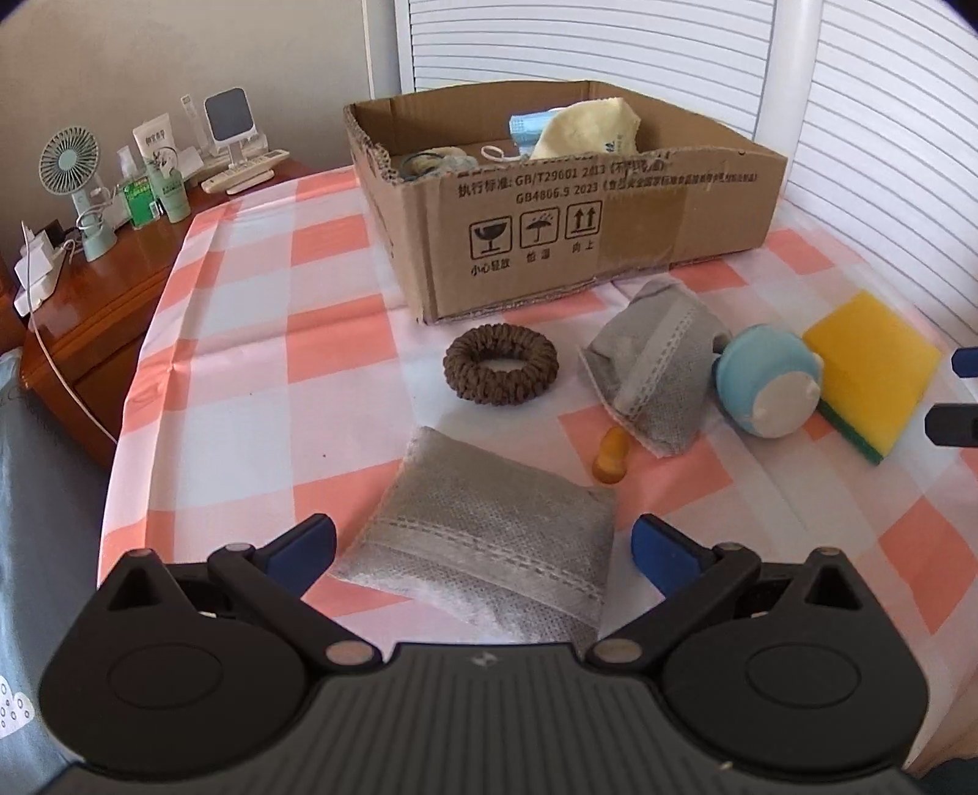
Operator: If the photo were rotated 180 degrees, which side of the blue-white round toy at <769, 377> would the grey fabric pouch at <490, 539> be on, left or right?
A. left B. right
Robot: B
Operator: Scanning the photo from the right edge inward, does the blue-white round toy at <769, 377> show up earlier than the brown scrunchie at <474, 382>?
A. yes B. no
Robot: A
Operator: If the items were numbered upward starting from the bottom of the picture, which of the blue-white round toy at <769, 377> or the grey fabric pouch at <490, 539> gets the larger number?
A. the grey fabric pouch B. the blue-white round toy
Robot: B
